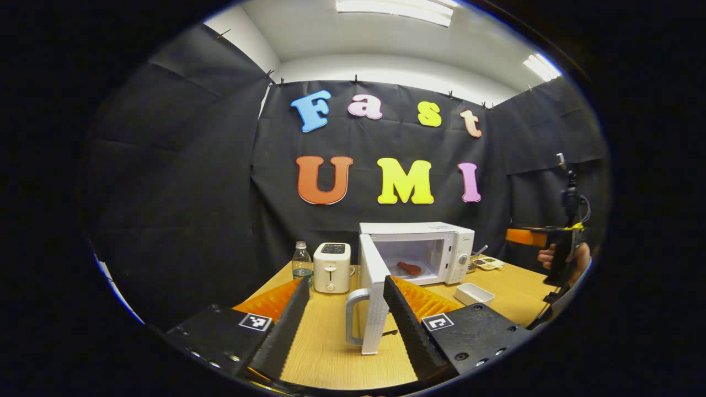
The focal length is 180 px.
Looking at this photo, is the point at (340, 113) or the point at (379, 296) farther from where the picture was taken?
the point at (340, 113)
